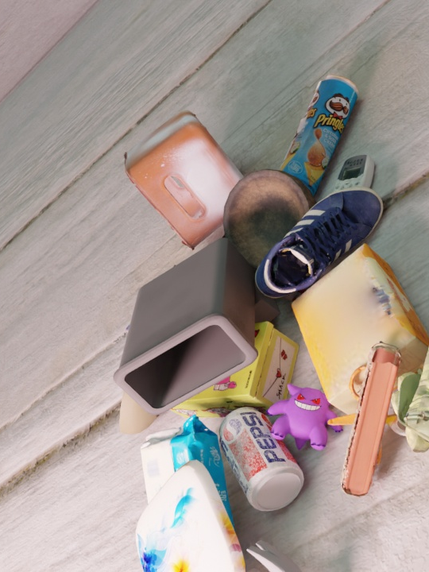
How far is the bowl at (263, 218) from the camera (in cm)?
118.2
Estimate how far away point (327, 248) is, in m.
1.01
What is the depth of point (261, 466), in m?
0.94
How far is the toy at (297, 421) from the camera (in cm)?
98.0
